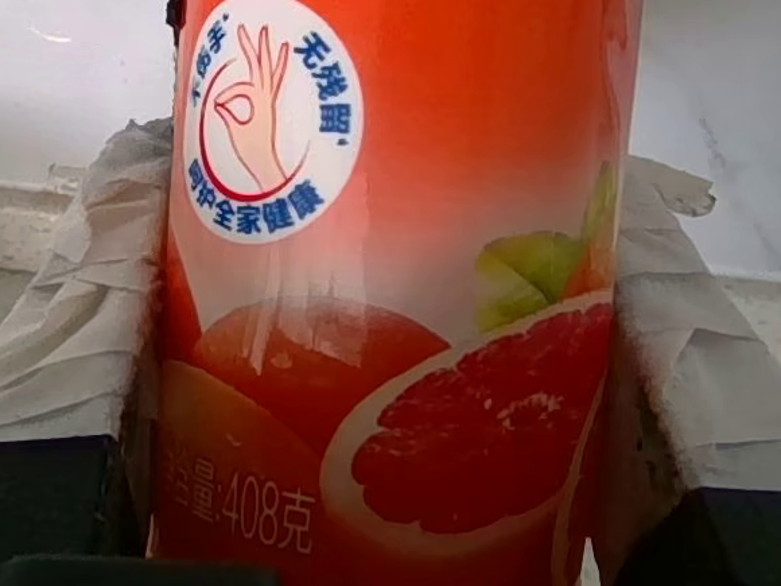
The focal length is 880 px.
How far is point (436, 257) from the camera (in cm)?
8.9
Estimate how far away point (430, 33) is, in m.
0.087
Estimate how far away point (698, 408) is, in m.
0.090
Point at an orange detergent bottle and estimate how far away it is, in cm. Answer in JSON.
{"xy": [404, 84], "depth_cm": 8.7}
